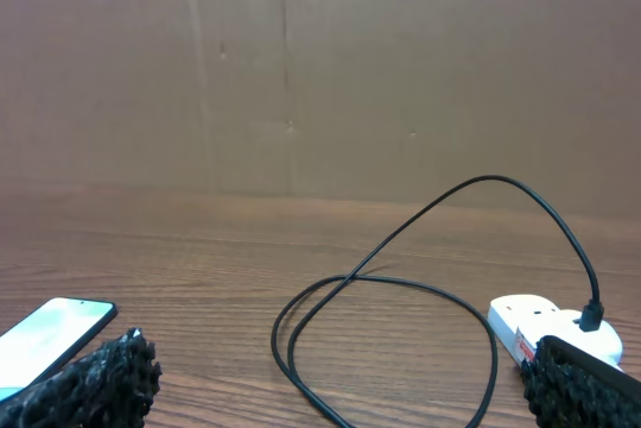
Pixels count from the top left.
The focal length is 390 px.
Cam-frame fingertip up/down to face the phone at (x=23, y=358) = down
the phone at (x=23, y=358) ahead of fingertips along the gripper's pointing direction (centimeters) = 17
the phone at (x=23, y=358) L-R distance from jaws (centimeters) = left: 27
